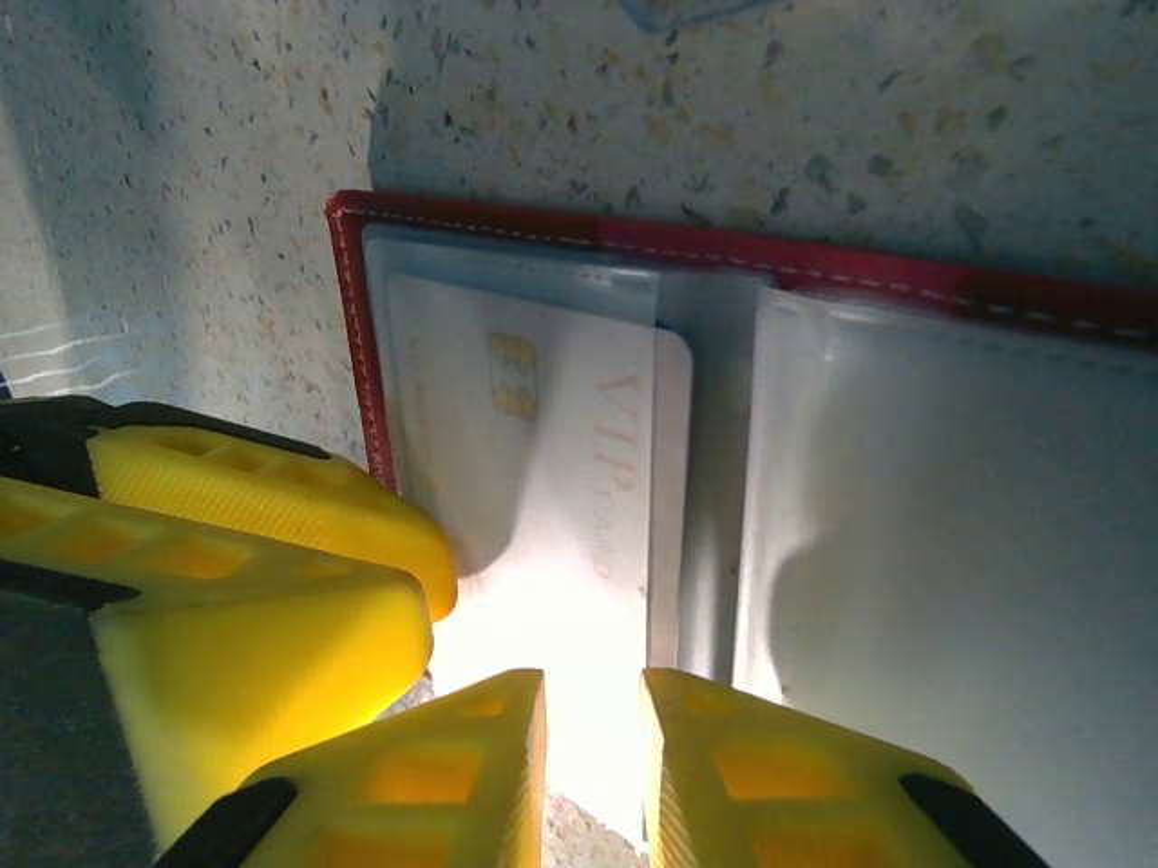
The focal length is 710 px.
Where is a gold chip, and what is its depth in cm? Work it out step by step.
Location: (512, 375)
Endpoints: (511, 336), (515, 417)
Size in the image = √((515 - 511)² + (417 - 336)²) = 81 px
True size ≈ 1.1 cm
Distance from the camera = focal length · true size / size in the image = 710 · 1.1 / 81 = 9.6 cm
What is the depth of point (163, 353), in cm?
22.9
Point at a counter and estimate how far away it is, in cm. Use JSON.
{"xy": [905, 109], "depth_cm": 6.2}
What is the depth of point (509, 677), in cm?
8.6
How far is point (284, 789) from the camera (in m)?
0.062
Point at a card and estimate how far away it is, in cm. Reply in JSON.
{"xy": [543, 452], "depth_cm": 9.6}
